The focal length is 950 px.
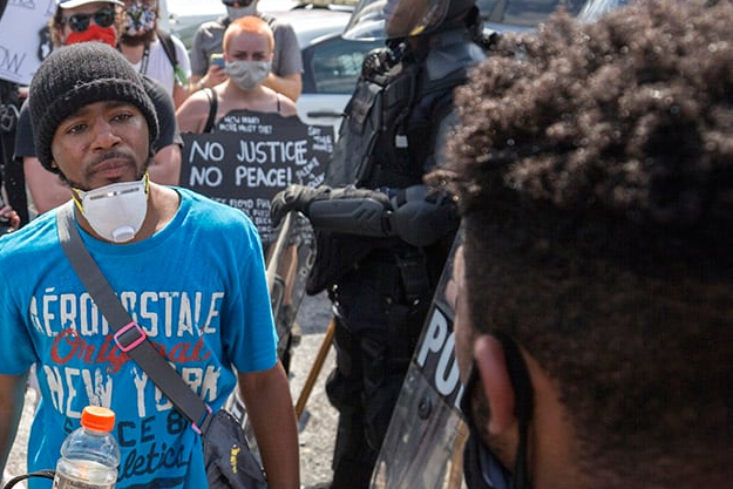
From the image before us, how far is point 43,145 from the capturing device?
2615mm

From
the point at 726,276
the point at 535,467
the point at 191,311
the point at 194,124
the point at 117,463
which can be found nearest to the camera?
the point at 726,276

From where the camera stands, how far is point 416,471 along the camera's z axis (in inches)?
79.3

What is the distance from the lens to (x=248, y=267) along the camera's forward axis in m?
2.41

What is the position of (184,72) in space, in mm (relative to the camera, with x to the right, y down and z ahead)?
(-1222, -1137, 6392)

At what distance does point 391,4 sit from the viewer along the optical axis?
13.5 ft

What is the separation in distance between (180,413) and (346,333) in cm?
182

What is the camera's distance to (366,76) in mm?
4187

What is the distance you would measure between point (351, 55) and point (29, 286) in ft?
20.6

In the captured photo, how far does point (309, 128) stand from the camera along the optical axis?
5332 mm

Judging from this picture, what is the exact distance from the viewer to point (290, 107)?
18.6ft

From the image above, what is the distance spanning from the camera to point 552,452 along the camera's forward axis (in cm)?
95

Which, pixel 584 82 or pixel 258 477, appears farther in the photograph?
pixel 258 477

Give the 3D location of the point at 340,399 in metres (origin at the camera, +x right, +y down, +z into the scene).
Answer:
(-0.12, 0.70, 4.20)

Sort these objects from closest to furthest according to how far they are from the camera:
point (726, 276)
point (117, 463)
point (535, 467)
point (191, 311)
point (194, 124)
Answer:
1. point (726, 276)
2. point (535, 467)
3. point (117, 463)
4. point (191, 311)
5. point (194, 124)

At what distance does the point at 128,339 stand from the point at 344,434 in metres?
2.19

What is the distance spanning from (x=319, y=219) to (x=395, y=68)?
77cm

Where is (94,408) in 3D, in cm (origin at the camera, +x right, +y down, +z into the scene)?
(-59, 36, 199)

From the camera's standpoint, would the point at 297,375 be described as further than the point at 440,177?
Yes

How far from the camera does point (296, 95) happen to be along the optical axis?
6.43m

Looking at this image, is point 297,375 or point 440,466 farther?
point 297,375

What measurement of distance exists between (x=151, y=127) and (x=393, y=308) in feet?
5.17

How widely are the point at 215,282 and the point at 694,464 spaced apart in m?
1.63
